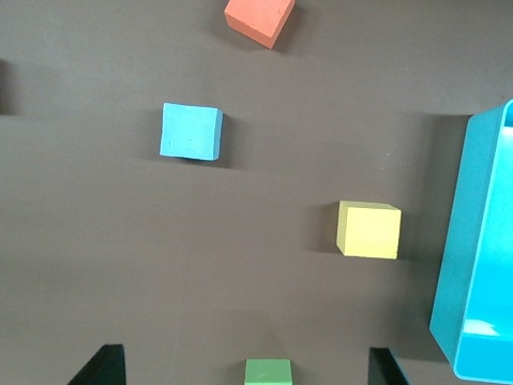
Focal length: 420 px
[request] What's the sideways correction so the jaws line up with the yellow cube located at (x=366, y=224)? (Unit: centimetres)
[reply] right by 12 centimetres
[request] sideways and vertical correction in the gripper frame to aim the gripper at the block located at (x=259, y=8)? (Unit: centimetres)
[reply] left by 1 centimetre, up by 24 centimetres
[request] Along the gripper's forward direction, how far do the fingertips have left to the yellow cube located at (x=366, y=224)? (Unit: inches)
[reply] ~13 inches
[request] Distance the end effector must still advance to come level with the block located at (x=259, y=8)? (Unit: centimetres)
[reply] ~33 centimetres
